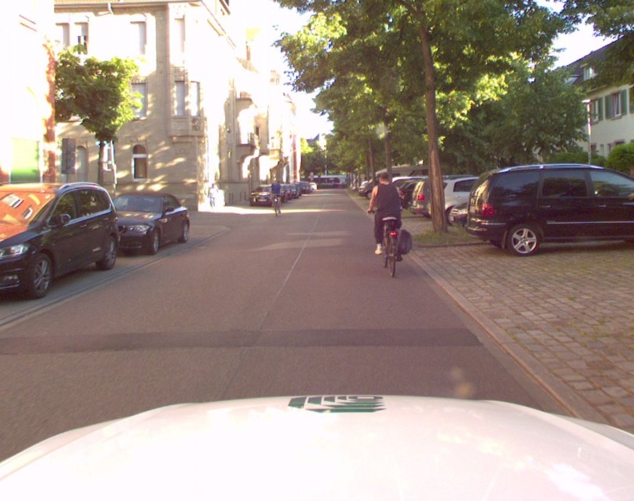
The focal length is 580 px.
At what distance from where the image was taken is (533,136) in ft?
72.3

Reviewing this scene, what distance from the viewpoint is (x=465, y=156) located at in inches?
1341

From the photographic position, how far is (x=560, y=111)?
21.9 metres

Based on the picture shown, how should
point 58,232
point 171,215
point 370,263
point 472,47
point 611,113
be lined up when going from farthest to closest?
point 611,113 > point 171,215 > point 472,47 > point 370,263 > point 58,232

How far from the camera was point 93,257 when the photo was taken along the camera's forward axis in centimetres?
1037

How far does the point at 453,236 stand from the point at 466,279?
513 cm

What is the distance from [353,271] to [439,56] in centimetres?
757

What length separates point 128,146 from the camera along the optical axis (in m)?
33.0

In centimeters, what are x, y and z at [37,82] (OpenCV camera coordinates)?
(-749, -446, 1519)

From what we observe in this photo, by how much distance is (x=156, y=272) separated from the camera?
1068cm

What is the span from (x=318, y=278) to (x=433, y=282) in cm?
180

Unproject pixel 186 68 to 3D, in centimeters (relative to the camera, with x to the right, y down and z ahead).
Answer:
(-743, -1024, 3196)

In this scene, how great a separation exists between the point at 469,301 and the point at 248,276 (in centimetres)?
390

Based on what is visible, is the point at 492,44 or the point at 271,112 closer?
the point at 492,44

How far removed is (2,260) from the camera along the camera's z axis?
25.6 ft

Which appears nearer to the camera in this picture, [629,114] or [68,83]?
[68,83]

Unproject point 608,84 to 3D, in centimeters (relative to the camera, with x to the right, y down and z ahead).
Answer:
(640, -360, 1220)

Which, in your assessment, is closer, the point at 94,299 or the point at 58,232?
the point at 94,299

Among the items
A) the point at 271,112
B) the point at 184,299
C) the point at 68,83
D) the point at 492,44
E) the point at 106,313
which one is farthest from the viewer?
the point at 271,112

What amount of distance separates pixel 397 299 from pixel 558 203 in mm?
5223

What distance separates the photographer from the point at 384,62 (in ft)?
53.2

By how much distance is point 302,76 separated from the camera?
1419 cm

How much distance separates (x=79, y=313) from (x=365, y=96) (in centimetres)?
1977
